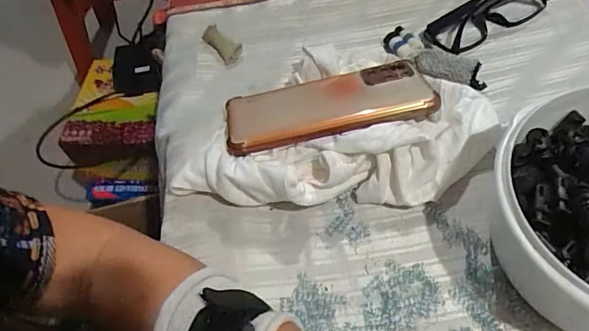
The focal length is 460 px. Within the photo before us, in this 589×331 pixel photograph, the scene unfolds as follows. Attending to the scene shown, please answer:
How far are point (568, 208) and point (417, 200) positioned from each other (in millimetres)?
104

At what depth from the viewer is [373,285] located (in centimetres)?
31.2

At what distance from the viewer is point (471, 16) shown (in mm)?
439

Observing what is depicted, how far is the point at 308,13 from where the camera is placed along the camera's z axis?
488mm

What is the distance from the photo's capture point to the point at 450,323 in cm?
29.3

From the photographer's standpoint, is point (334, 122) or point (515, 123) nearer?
point (515, 123)

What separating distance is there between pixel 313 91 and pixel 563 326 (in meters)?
0.246

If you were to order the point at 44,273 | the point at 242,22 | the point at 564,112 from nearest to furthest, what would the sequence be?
the point at 44,273, the point at 564,112, the point at 242,22

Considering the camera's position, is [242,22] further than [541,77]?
Yes

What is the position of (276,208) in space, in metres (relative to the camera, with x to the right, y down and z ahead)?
(-0.014, 0.033, 0.354)

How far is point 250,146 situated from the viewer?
1.114 feet

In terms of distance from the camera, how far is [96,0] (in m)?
0.779

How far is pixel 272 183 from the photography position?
0.326 metres

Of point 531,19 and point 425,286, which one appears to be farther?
point 531,19

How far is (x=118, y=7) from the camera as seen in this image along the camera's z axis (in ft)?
2.523

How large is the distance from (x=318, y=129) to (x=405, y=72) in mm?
93

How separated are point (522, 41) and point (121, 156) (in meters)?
0.649

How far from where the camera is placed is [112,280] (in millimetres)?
273

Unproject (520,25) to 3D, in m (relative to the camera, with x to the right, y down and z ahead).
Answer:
(0.220, -0.136, 0.445)

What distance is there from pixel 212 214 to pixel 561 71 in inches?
13.00

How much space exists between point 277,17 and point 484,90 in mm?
229

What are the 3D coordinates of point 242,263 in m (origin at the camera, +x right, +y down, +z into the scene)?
(-0.038, 0.070, 0.327)

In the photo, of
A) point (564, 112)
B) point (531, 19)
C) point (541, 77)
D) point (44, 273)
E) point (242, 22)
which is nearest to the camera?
point (44, 273)
